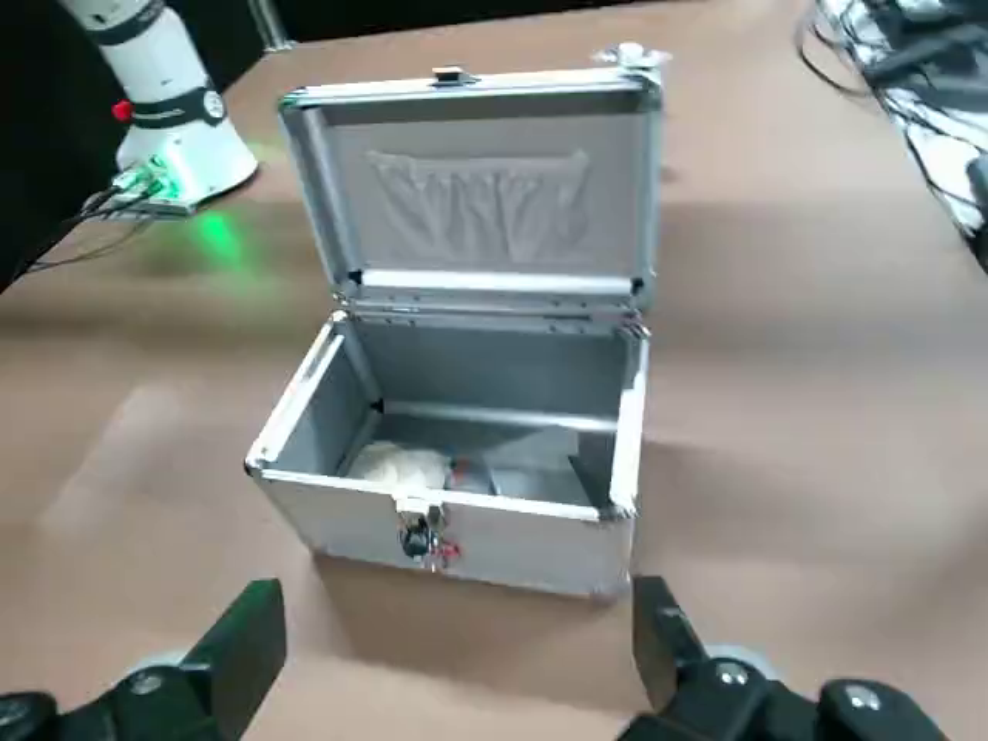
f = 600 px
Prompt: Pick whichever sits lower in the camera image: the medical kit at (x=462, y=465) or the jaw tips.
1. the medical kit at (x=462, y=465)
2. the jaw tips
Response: 2

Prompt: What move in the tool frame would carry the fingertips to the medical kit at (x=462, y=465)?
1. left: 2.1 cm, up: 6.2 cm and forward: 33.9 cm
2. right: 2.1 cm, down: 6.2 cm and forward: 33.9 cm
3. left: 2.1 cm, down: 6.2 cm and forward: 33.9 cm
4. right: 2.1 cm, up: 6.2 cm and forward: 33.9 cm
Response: 3

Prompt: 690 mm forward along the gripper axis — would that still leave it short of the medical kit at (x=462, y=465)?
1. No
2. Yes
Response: 1

